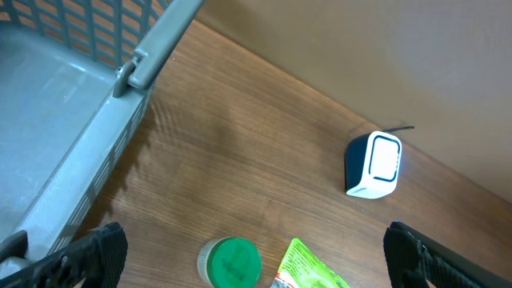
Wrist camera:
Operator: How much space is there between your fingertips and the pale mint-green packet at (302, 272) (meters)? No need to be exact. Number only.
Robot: 0.37
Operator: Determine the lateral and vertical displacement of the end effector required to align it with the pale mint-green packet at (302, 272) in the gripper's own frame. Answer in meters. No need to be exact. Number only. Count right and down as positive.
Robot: 0.08, 0.29
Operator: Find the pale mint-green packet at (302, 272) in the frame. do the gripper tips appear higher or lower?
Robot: higher
